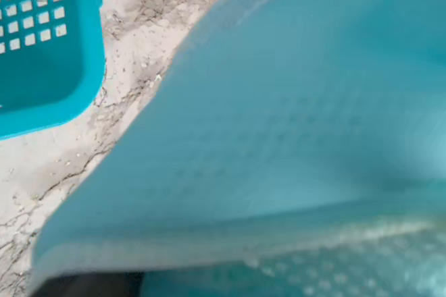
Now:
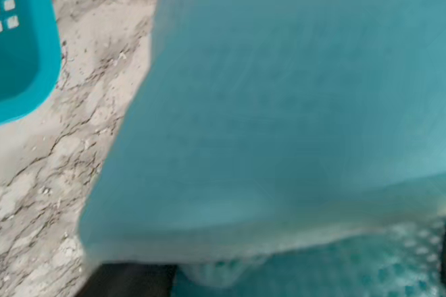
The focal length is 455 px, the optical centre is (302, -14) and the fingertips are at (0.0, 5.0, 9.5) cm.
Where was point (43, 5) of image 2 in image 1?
[92, 18]
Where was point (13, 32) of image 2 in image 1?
[60, 41]
